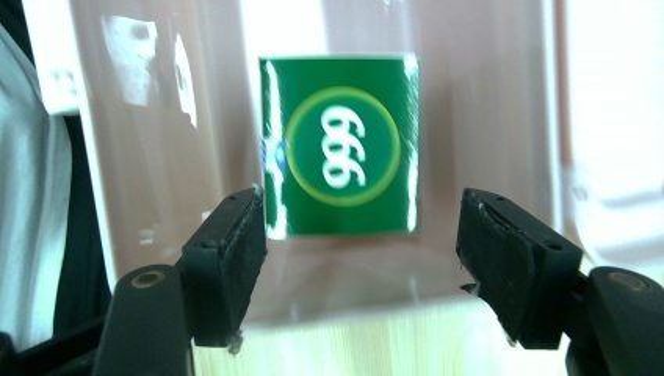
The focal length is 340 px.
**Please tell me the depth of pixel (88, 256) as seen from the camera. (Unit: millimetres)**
It's 300 mm away.

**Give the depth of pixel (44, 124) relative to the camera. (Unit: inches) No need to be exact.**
It's roughly 10 in from the lens.

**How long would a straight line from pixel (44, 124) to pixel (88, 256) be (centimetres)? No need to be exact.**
12 cm

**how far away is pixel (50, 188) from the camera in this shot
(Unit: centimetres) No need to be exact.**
Pixel (50, 188) sits about 27 cm away.

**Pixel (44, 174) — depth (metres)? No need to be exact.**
Close to 0.27 m.

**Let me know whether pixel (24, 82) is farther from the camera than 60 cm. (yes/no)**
no

